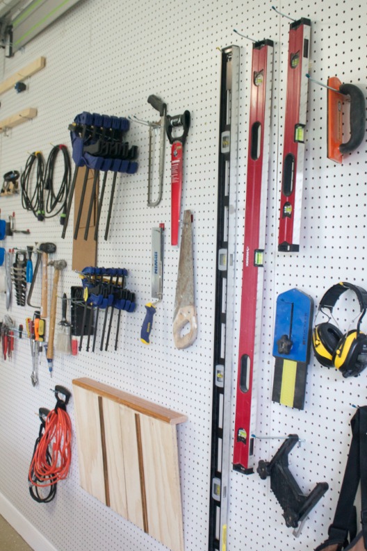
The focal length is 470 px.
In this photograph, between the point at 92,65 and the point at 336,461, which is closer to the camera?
the point at 336,461

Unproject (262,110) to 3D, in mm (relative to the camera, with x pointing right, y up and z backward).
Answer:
(238, 499, -1429)

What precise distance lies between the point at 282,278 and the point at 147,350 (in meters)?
0.76

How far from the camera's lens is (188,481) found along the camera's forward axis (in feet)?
5.71

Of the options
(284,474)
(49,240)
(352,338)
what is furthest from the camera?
(49,240)

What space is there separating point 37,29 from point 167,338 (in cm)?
204

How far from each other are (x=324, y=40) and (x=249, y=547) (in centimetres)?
153

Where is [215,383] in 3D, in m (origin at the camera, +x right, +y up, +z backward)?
(0.11, -0.36, -1.59)

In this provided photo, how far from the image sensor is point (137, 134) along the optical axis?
1995 mm

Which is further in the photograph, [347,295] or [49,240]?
[49,240]

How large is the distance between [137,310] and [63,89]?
52.9 inches

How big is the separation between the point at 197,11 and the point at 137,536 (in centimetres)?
209

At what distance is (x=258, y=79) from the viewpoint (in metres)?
1.43

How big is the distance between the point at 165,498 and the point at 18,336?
1.64m

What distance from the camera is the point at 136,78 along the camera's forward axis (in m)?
2.01

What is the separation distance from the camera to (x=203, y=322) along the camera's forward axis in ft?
5.48

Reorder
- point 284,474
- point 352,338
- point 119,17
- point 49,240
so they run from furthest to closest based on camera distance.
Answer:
point 49,240 > point 119,17 > point 284,474 > point 352,338

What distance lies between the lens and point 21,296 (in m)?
2.89

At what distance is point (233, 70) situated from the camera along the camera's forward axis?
1530 mm

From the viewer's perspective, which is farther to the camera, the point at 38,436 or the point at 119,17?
the point at 38,436

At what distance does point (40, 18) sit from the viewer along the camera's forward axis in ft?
8.75

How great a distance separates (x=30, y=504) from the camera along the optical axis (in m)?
2.88

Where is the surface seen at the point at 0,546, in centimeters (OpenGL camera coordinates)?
(-112, -165, -285)
